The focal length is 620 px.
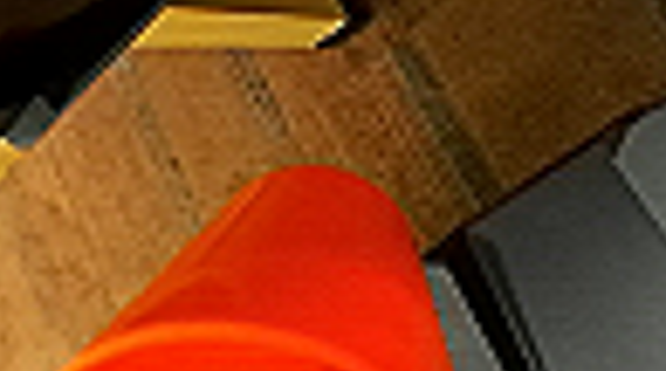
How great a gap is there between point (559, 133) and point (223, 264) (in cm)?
75.3

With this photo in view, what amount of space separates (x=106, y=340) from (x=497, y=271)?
21.97 inches

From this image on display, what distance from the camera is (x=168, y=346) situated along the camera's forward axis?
120mm

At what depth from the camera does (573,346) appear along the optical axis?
0.563 m

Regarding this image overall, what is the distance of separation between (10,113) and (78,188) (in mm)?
1483

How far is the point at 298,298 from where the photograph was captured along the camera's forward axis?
0.100 meters

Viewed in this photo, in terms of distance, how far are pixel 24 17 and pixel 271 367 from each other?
0.095m

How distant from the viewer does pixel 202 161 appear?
49.39 inches

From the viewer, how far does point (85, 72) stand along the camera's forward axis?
0.203 metres

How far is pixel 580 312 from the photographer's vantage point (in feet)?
1.807

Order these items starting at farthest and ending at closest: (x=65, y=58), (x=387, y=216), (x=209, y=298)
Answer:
(x=65, y=58)
(x=387, y=216)
(x=209, y=298)

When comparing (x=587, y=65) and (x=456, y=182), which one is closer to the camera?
(x=587, y=65)

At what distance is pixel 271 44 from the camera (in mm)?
847

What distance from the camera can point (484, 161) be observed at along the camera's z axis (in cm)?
86.7

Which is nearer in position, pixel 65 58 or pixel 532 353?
pixel 65 58

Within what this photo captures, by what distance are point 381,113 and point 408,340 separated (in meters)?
0.869

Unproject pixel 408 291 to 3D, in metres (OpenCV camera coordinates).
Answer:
(0.014, 0.020, 0.116)

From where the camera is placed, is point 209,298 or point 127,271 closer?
point 209,298

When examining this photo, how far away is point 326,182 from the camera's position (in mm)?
154

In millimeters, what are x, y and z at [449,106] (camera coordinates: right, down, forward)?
(167, -114, 882)

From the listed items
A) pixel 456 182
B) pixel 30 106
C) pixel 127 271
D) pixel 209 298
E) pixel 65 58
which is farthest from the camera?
pixel 127 271

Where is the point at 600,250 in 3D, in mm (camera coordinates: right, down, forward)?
(223, 54, 522)

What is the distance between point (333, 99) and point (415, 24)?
194 mm
